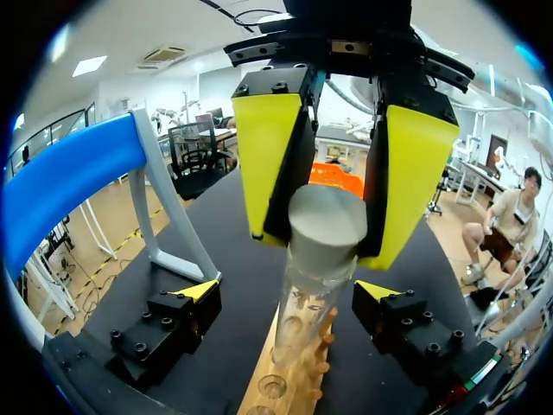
I need to know: is the spot at pixel x=279, y=252 over 20cm from the camera?
Yes
How far from the camera would you say the spot at pixel x=154, y=194 is in centimeters? No need to be exact.
225
From the camera's point of view, how much farther is the spot at pixel x=366, y=116 than the spot at pixel x=405, y=262 in centimeters? No need to be exact.
379
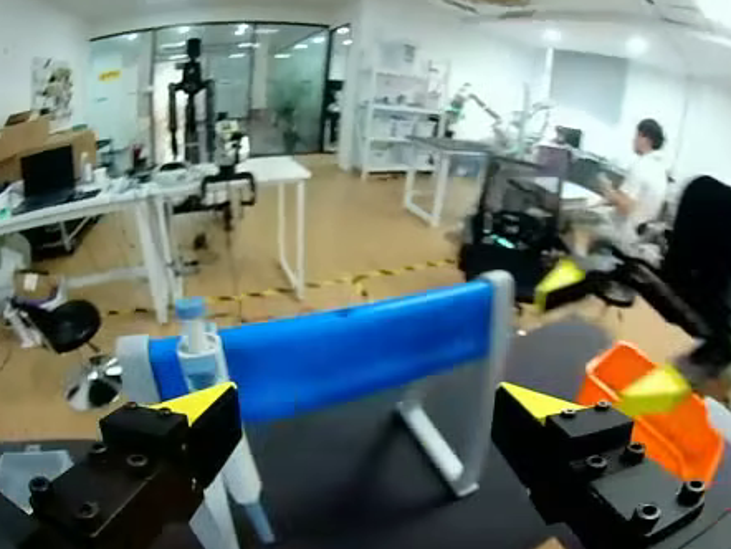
I need to know: is the spot at pixel x=435, y=280 over 100cm from the camera?
Yes
How far from the camera would you say the spot at pixel x=447, y=19 is in centimeters? No need to be exact.
402
From the camera's point of view, how much farther is the spot at pixel x=384, y=281 than the spot at pixel x=235, y=334 in centimeters? No need to be exact.
207
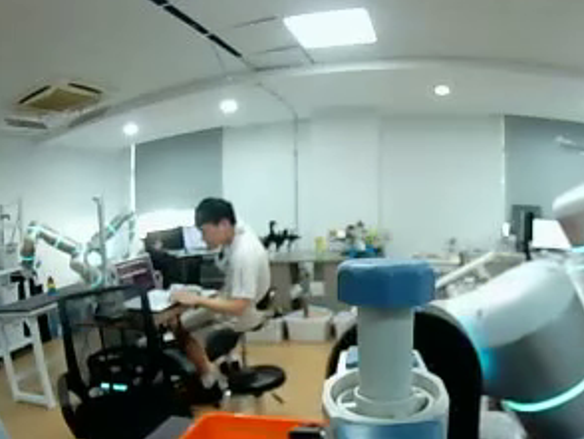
I need to know: is the spot at pixel x=322, y=167 over 400cm from the camera?
Yes
How far from the camera would you say the spot at pixel x=312, y=223 is in centimeters? No need to be exact.
542
From the camera's point of view, how much farther is the spot at pixel x=479, y=177 than the spot at pixel x=68, y=247 in centimeters? No need to be exact.
228
